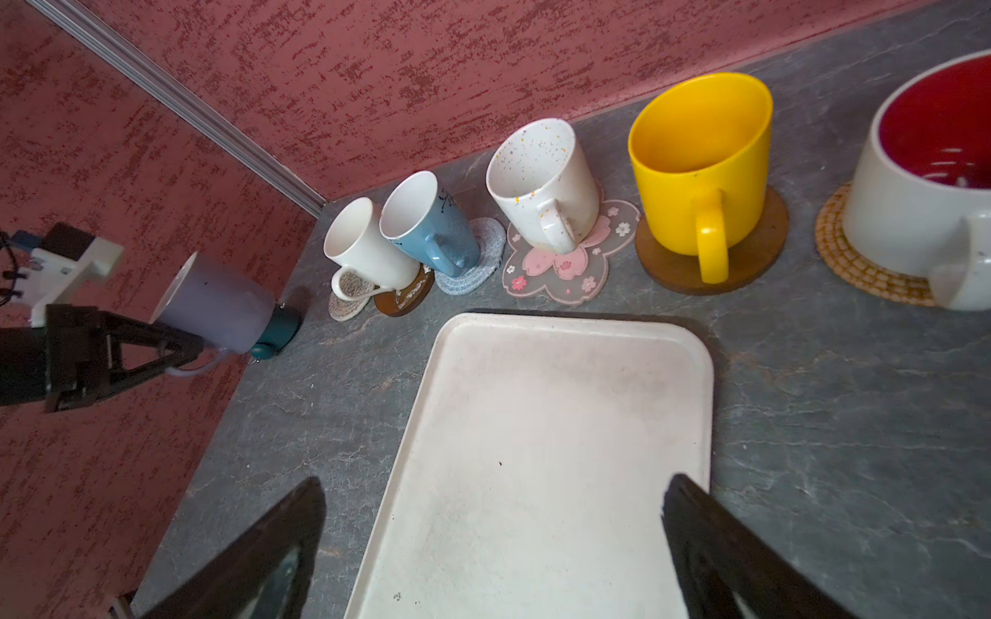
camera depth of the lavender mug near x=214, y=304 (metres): 0.358
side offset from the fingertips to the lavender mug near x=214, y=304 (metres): left by 0.285
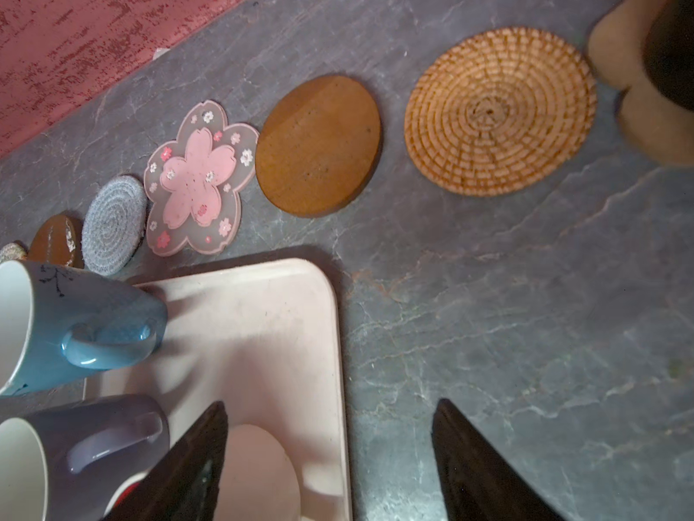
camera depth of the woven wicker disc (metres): 0.187
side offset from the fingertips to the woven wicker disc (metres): right by 0.109
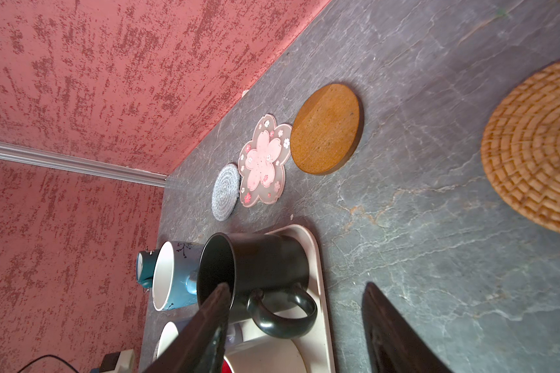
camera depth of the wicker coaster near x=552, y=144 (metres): 0.137
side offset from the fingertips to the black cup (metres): left by 0.029
